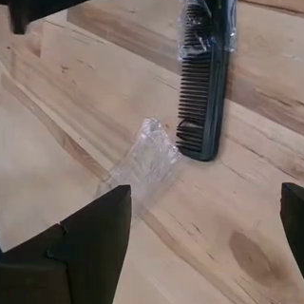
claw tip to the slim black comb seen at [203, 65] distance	3.0 inches
